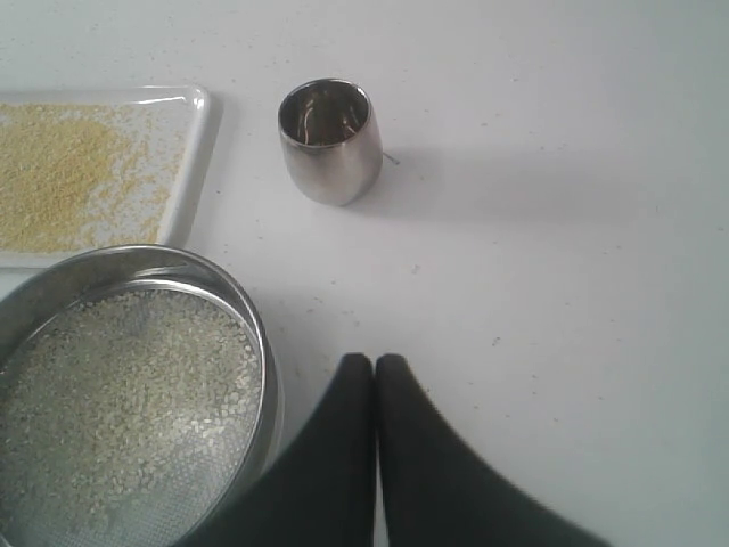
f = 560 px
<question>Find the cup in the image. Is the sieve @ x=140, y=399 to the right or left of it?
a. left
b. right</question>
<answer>a</answer>
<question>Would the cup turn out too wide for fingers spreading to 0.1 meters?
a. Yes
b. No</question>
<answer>b</answer>
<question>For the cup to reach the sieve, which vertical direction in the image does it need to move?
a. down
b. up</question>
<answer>a</answer>
